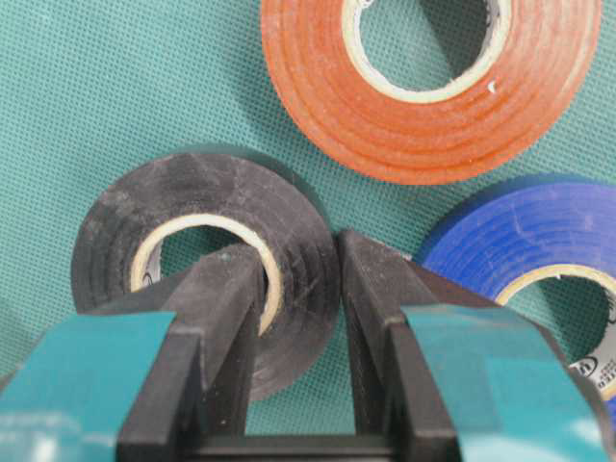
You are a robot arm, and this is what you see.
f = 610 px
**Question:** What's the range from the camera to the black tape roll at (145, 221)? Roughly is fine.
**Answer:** 14 cm

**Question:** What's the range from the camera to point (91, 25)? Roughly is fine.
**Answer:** 16 cm

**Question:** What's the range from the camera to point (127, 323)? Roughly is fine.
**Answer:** 9 cm

